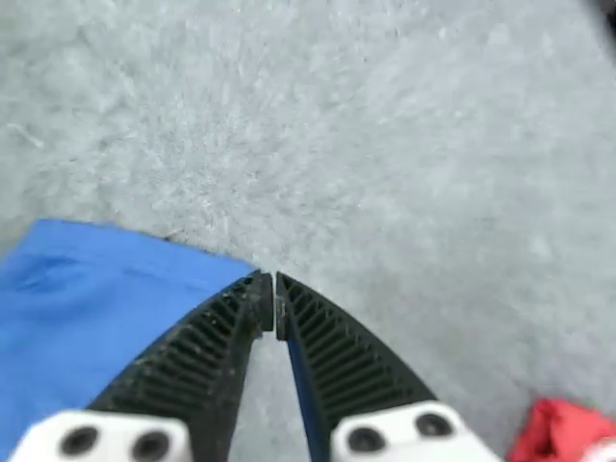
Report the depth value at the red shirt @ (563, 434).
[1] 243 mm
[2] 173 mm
[1]
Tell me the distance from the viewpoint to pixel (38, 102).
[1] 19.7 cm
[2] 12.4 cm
[1]
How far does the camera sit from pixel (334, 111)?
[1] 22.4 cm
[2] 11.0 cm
[1]
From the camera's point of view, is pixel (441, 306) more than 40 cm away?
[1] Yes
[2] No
[2]
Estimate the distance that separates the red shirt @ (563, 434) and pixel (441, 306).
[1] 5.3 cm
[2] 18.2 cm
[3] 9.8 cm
[3]
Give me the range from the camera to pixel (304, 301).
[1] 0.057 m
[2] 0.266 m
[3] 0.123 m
[3]
